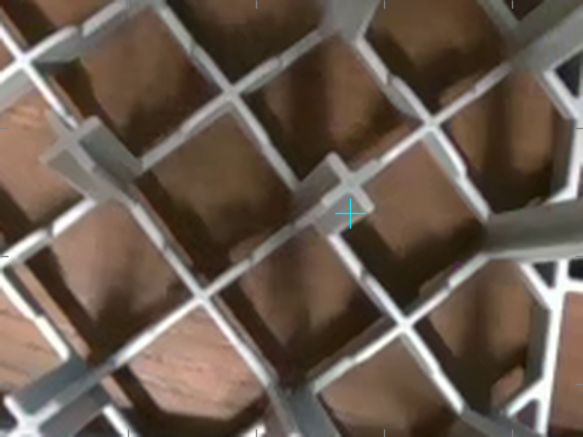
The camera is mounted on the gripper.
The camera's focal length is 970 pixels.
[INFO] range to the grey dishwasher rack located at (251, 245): 26.8 centimetres.
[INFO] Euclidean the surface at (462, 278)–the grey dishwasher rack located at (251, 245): 5.8 centimetres.
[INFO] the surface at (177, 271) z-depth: 25.5 centimetres.
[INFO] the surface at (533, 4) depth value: 27.5 centimetres.
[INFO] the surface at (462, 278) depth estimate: 26.2 centimetres.
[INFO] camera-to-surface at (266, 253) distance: 26.7 centimetres.
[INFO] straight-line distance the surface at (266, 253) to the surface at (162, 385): 4.6 centimetres.
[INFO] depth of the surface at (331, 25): 25.8 centimetres.
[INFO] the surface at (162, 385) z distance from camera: 26.6 centimetres.
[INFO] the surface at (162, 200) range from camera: 26.7 centimetres.
